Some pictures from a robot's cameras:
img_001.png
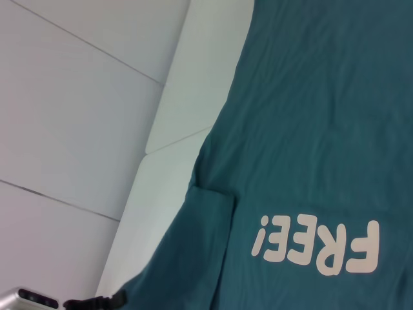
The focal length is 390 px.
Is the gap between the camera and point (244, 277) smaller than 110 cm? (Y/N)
Y
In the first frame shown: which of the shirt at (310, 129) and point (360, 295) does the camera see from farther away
The shirt at (310, 129)
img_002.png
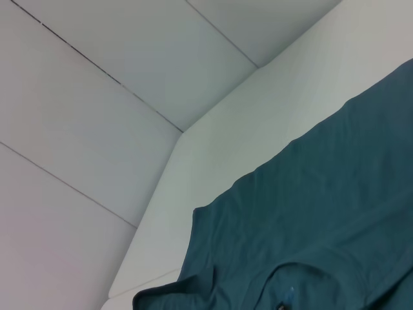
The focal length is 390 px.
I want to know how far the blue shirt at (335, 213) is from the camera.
Approximately 46 cm
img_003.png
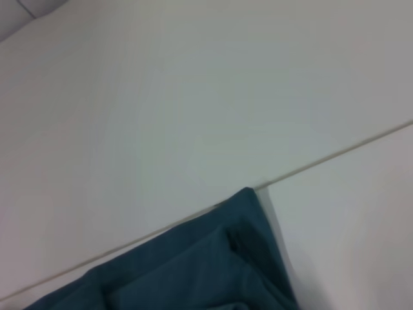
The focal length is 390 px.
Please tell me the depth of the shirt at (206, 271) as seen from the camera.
Approximately 27 cm
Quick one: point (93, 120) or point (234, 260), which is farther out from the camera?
Point (93, 120)
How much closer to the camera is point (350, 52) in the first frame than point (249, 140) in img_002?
34 cm
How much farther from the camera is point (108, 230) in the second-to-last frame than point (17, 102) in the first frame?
17 cm
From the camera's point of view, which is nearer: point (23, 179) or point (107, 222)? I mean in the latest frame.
Point (107, 222)
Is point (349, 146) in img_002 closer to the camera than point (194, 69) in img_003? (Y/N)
N
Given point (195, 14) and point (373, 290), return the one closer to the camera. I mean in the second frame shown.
Point (373, 290)
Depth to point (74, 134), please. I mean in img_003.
Approximately 48 cm
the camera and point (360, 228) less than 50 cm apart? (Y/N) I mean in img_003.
Y
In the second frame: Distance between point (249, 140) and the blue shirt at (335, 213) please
Approximately 38 cm
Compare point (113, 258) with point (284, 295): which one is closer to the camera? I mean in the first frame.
Point (284, 295)
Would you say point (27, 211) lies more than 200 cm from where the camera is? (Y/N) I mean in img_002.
N
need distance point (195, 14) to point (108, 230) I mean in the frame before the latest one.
Approximately 61 cm
